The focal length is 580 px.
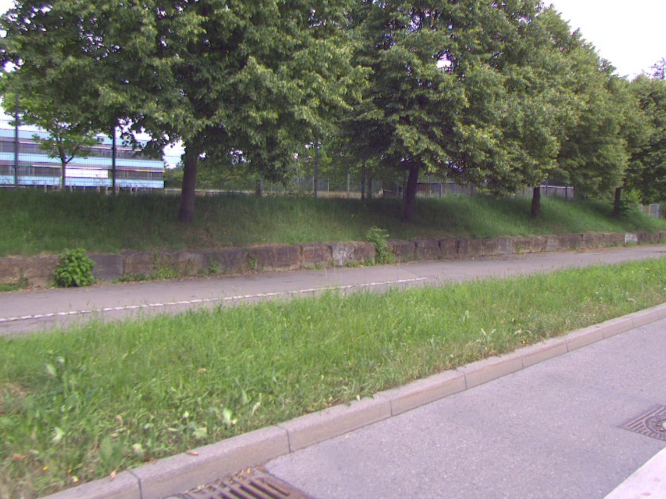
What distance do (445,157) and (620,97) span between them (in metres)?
13.2

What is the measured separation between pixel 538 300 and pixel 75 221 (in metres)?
9.87

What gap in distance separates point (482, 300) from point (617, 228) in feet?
82.1

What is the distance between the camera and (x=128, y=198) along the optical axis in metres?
14.8

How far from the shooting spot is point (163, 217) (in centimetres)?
1451

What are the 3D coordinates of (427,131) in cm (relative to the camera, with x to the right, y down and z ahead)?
(278, -340, 1725)

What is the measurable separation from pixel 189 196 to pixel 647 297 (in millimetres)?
10151

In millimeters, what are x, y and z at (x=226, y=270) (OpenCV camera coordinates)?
(-2562, 470, 13723)

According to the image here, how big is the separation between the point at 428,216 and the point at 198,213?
9.93m

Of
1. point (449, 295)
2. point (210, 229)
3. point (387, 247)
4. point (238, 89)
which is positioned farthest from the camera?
point (387, 247)

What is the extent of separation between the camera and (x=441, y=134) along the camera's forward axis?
17466 millimetres

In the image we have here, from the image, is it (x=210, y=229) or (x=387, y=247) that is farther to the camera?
(x=387, y=247)

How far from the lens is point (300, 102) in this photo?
37.8 ft

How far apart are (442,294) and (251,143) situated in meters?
5.70

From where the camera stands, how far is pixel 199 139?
1242cm

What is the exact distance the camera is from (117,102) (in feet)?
35.8

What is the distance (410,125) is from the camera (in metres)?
16.9

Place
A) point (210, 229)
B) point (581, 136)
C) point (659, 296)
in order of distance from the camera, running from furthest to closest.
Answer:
point (581, 136)
point (210, 229)
point (659, 296)

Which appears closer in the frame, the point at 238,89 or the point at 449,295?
the point at 449,295

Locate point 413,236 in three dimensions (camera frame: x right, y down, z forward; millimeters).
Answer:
(2590, -420, 19113)

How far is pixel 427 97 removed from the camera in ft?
57.1

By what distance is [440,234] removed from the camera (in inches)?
786

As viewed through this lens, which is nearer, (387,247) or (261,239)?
(261,239)
